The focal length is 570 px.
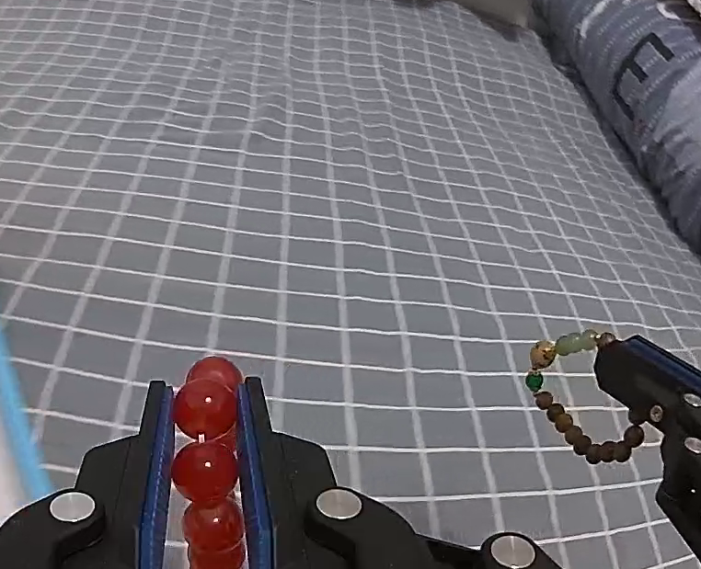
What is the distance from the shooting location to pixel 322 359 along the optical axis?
0.411 m

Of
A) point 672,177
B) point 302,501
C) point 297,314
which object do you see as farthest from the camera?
point 672,177

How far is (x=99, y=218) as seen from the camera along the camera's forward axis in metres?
0.459

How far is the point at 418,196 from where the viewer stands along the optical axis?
63.5 cm

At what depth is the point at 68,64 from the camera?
0.671 metres

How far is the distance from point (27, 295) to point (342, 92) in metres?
0.562

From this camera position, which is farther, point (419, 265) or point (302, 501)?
point (419, 265)

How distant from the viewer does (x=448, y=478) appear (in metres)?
0.361

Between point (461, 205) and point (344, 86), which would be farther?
point (344, 86)

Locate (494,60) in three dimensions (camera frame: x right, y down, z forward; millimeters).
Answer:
(292, -412, 993)

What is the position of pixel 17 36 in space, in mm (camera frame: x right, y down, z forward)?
(-491, -389, 697)

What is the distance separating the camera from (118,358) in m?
0.356

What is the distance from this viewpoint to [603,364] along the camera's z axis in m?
0.190

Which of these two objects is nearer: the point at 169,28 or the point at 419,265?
the point at 419,265

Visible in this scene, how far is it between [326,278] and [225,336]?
11.5 cm

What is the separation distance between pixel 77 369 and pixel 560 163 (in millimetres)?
738

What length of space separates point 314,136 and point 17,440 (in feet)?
1.819

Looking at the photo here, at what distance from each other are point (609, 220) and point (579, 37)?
45.9 cm

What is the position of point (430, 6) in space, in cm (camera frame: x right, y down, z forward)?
(19.1, -55.5, 105.5)

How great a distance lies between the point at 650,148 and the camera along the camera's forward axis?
2.687ft

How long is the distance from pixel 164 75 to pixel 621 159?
773 millimetres

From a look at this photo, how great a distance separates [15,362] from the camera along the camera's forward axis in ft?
1.058

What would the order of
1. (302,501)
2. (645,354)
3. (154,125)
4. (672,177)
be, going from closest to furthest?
(302,501), (645,354), (154,125), (672,177)
